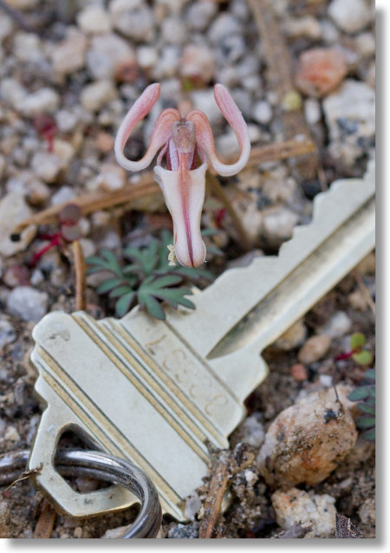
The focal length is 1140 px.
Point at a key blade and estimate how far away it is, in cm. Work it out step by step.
Position in the image: (277, 268)
Edge pixels: (185, 339), (374, 190)
Size in pixels = √((374 − 185)² + (339 − 190)²) = 241 px
Real size ≈ 2.5 cm
Depth = focal length × real size / size in pixels = 1140 × 2.5 / 241 = 11.8 cm
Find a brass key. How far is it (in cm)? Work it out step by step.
Position in the image: (185, 360)
Edge pixels: (37, 479), (373, 209)
Size in pixels = √((373 − 37)² + (479 − 209)²) = 431 px
Real size ≈ 4.3 cm
Depth = focal length × real size / size in pixels = 1140 × 4.3 / 431 = 11.4 cm
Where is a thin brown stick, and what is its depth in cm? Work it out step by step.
Position in the image: (154, 188)
Edge pixels: (14, 230), (313, 144)
Size in pixels = √((313 − 14)² + (230 − 144)²) = 311 px
Real size ≈ 3.4 cm
Depth = focal length × real size / size in pixels = 1140 × 3.4 / 311 = 12.5 cm
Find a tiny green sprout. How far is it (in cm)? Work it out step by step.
Position in the image: (146, 277)
Edge pixels: (87, 272), (212, 279)
Size in pixels = √((212 − 87)² + (279 − 272)²) = 125 px
Real size ≈ 1.3 cm
Depth = focal length × real size / size in pixels = 1140 × 1.3 / 125 = 11.9 cm
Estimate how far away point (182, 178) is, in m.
0.101
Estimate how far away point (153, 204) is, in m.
0.127
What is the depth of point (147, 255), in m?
0.120
